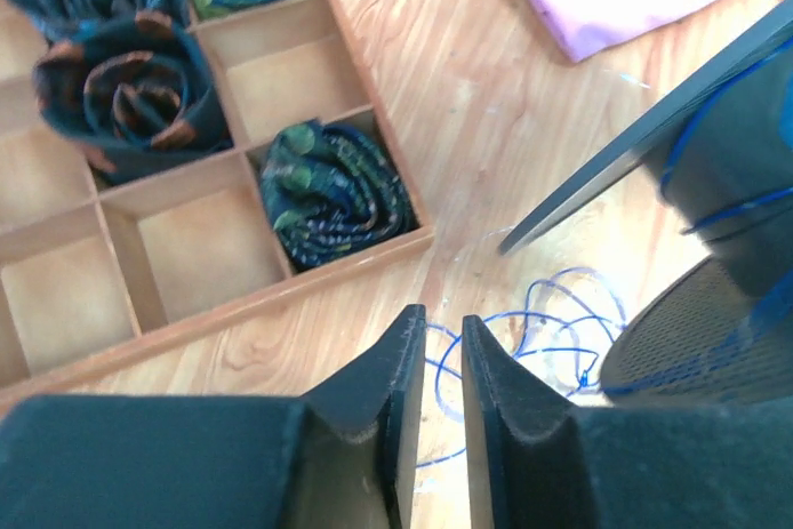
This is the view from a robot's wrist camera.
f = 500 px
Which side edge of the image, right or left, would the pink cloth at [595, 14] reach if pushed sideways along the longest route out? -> Left
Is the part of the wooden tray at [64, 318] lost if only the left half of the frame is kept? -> No
